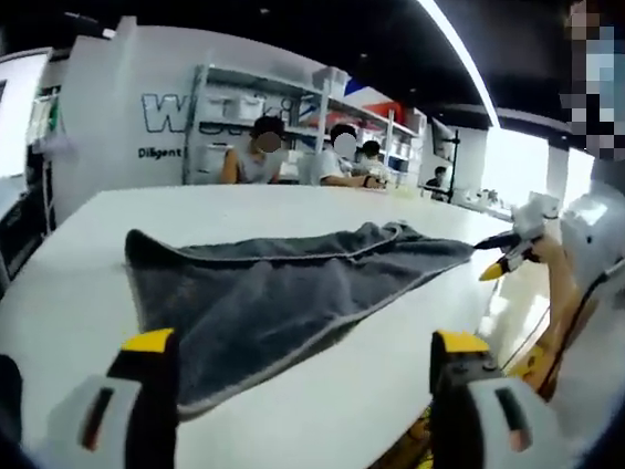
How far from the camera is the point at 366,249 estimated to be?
0.425 meters

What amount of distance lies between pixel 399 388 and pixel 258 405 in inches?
4.71

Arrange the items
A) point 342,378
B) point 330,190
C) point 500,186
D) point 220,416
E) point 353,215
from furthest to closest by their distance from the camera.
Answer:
point 500,186
point 330,190
point 353,215
point 342,378
point 220,416

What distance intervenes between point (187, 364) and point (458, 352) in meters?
0.191

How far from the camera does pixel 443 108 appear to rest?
5117 mm

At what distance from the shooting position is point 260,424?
12.2 centimetres

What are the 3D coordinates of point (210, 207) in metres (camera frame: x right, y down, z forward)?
(-0.323, -0.084, 0.688)

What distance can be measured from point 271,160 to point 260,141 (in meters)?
0.252

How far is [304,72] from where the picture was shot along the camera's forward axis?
11.405 feet

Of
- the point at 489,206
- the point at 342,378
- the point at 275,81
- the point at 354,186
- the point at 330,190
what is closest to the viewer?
the point at 342,378

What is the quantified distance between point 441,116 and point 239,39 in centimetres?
555.6

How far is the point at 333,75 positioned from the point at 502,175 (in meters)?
4.682

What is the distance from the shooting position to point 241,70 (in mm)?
2153

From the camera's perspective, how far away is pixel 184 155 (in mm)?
2757

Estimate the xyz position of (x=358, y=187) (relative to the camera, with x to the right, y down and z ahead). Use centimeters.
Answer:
(38.2, -38.6, 187.0)

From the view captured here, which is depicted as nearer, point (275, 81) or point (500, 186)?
point (275, 81)

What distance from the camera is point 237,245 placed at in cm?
37.6

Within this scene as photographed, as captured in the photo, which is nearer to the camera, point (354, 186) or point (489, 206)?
point (354, 186)

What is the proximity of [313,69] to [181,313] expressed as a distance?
181.30 inches

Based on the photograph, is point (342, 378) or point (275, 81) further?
point (275, 81)

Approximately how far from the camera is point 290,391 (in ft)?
0.513

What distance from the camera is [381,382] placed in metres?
0.171

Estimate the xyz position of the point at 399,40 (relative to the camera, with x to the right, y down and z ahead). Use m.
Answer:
(1.501, -3.322, 2.746)
